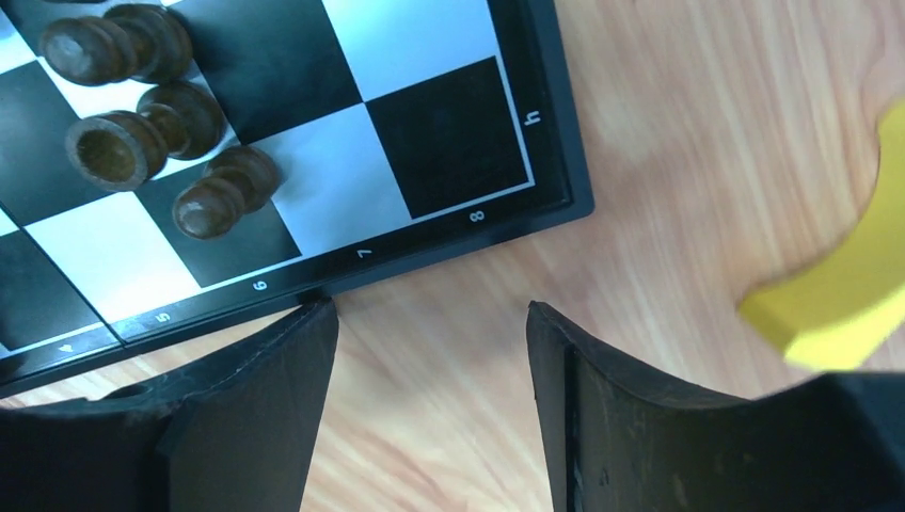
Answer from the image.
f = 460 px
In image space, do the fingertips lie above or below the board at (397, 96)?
below
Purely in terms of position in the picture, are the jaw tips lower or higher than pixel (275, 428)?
higher
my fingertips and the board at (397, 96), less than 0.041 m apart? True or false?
false
